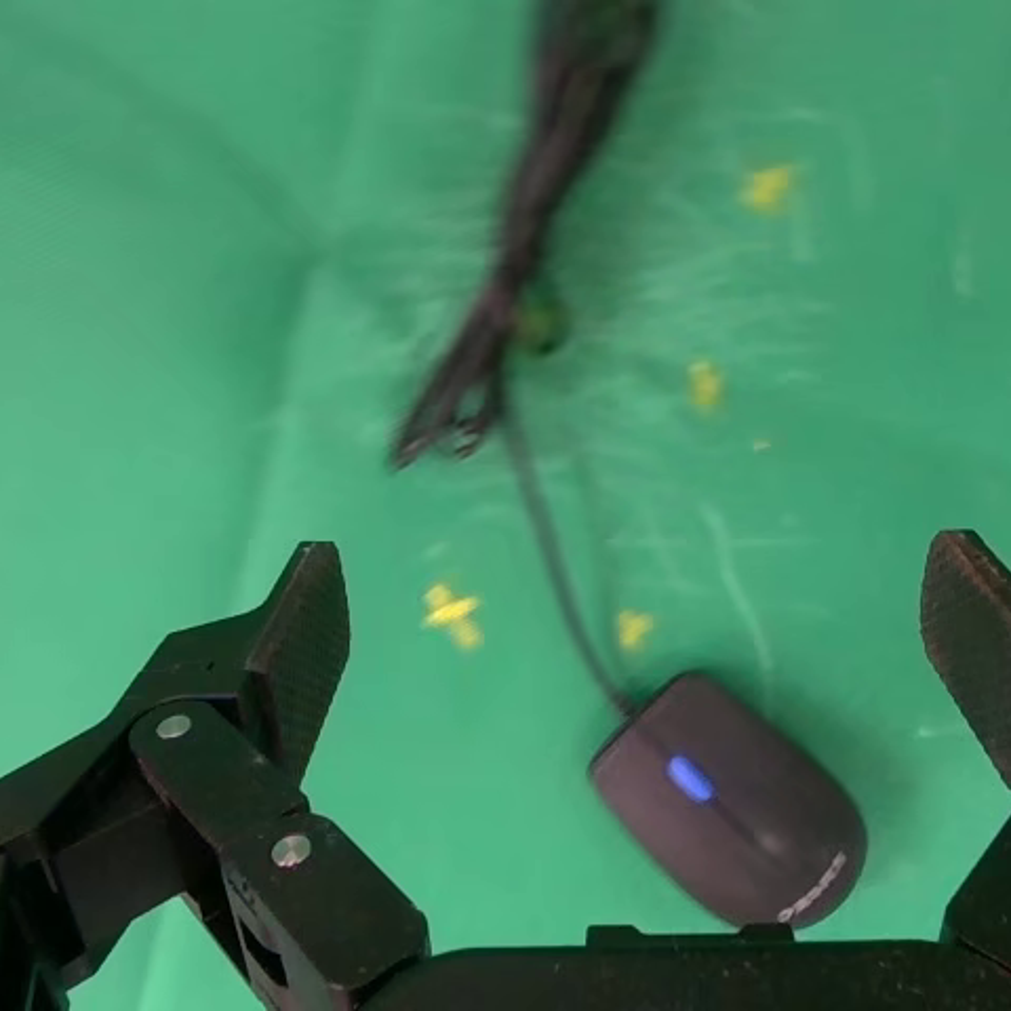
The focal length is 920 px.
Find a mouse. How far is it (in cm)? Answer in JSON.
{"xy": [731, 801], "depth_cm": 29.2}
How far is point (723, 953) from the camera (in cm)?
7.0
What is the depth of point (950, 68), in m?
0.266
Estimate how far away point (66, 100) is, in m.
0.210
